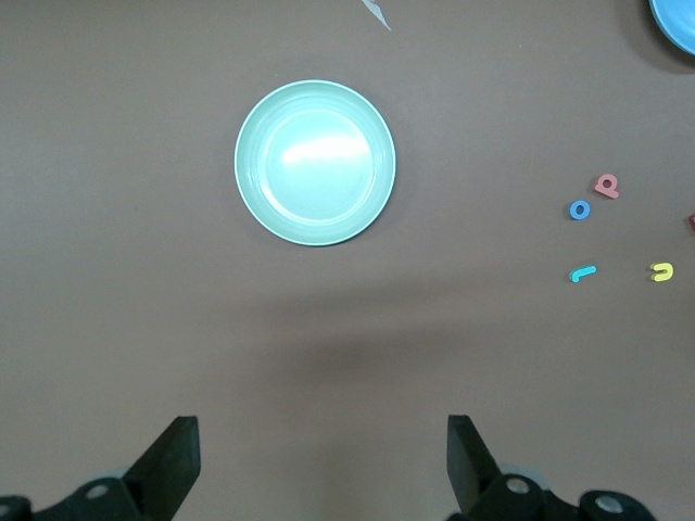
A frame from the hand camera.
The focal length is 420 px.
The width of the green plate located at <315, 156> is 19.6 centimeters.
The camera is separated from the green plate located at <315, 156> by 53.1 centimeters.
